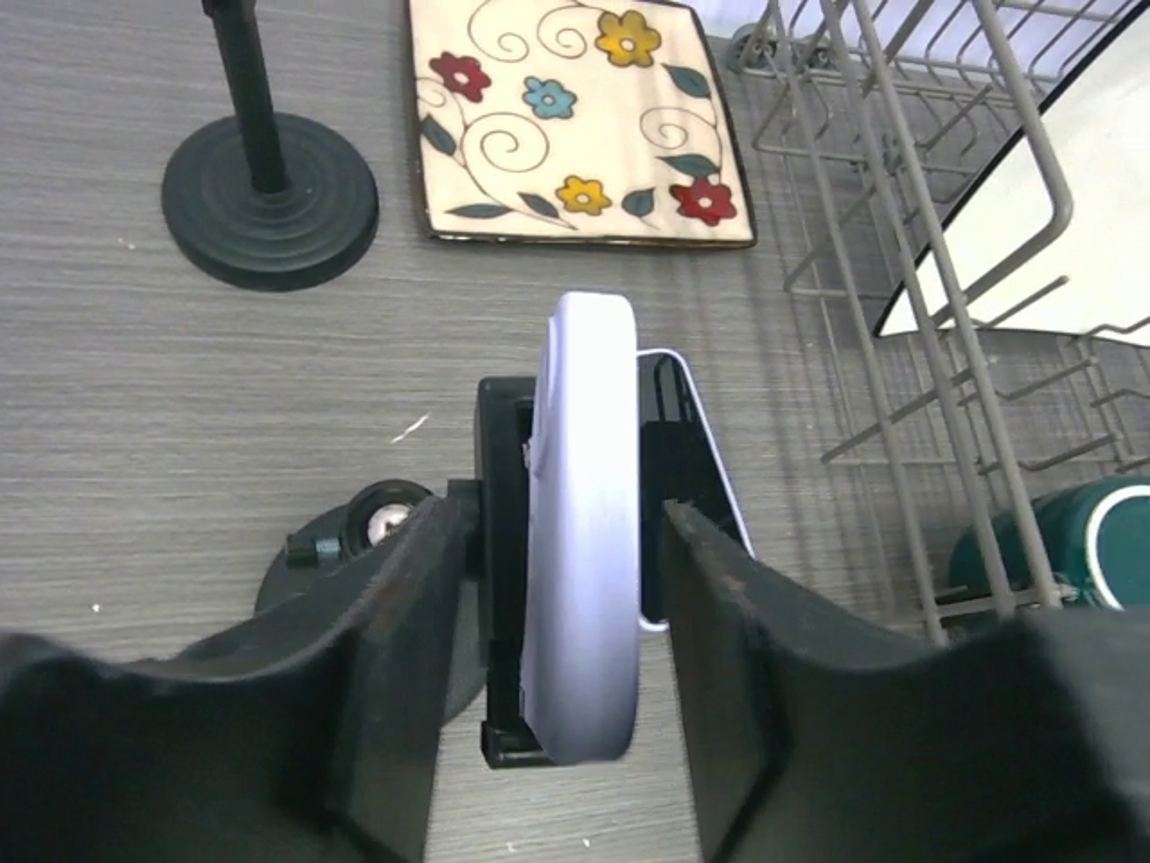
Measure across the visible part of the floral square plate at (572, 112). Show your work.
Physical size ≈ 20.8 cm
Edge pixels: (415, 123), (730, 123)
Size in the image = 730 - 415 = 315 px
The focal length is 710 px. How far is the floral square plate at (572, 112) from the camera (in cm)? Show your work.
Depth = focal length * physical size / size in the image = 710 * 20.8 / 315 = 46.9 cm
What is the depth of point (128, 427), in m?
0.33
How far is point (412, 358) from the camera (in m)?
0.38
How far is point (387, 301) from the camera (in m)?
0.39
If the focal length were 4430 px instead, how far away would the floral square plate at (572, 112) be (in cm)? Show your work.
Depth = focal length * physical size / size in the image = 4430 * 20.8 / 315 = 292.5 cm
